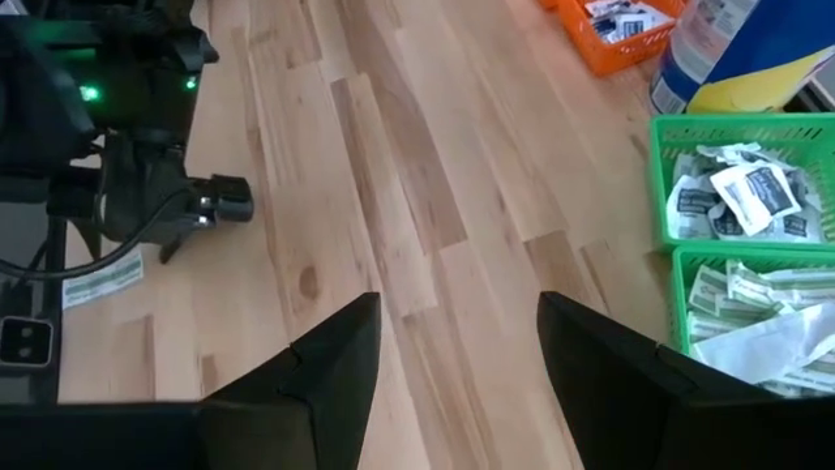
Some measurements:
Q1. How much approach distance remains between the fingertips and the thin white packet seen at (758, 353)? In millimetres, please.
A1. 136

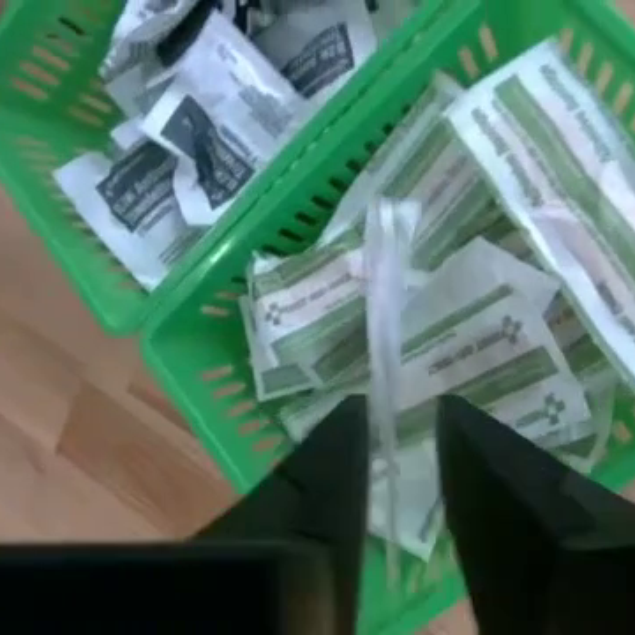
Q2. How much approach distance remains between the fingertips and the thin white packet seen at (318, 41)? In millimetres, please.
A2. 94

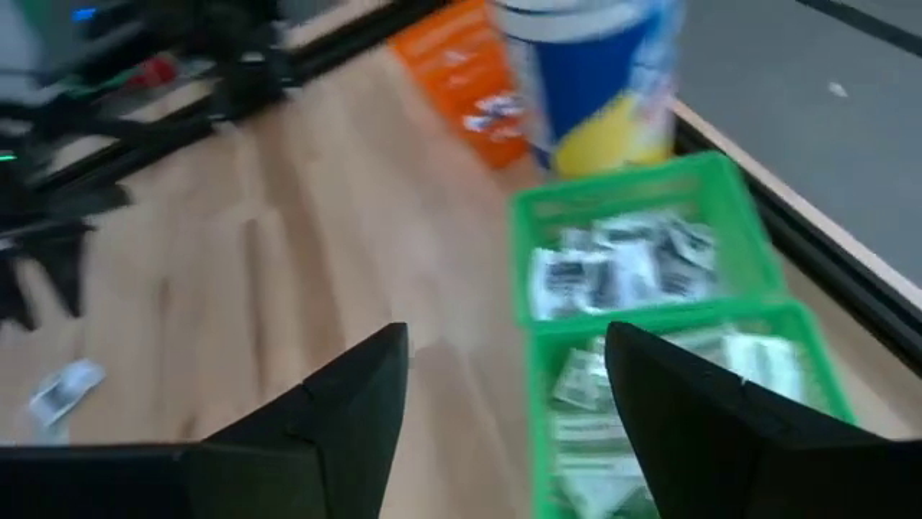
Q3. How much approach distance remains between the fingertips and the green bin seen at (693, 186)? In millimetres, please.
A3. 234

